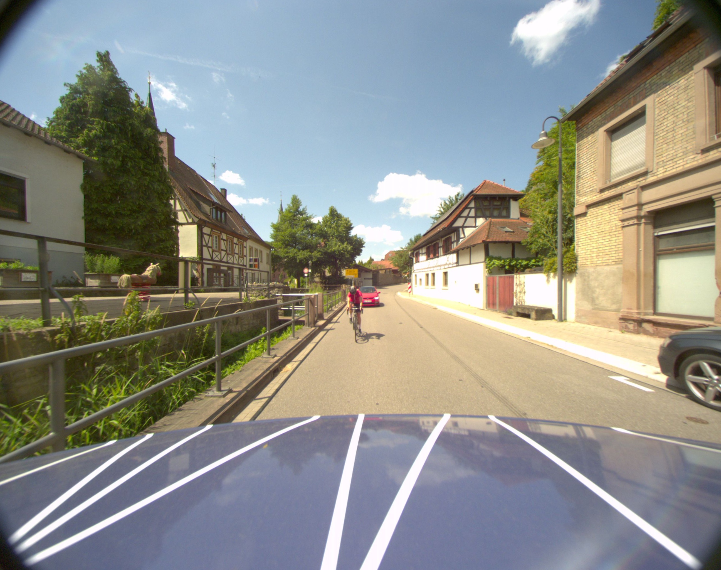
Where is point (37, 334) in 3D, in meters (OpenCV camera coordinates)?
(-3.91, 0.57, 3.05)

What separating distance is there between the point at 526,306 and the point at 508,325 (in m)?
2.28

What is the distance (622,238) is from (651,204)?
970 mm

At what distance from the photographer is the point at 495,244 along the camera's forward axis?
45.1 feet

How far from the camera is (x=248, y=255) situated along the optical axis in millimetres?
28154

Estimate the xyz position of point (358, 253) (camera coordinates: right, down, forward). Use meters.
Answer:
(-0.64, -6.37, 46.49)

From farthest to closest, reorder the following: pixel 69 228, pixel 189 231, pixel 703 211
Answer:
pixel 189 231 > pixel 69 228 > pixel 703 211

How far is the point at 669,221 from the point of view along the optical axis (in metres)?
6.21

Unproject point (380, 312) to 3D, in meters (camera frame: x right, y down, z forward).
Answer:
(1.09, 1.47, 14.96)

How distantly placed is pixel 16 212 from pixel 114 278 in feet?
28.1

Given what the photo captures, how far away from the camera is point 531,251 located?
492 inches

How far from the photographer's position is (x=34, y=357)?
2167 mm

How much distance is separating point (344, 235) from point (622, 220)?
3884 cm

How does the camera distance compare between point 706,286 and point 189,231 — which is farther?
point 189,231

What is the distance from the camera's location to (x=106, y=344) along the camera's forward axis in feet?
9.06

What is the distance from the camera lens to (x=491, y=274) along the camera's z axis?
1428 cm

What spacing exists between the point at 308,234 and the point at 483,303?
110ft

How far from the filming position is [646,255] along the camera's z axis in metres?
6.57

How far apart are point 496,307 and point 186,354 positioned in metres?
13.6

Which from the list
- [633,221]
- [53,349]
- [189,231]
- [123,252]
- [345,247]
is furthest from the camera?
[345,247]

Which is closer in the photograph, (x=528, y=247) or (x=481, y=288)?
(x=528, y=247)

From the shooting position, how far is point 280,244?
39.1 m

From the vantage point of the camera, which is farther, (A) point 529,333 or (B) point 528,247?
(B) point 528,247
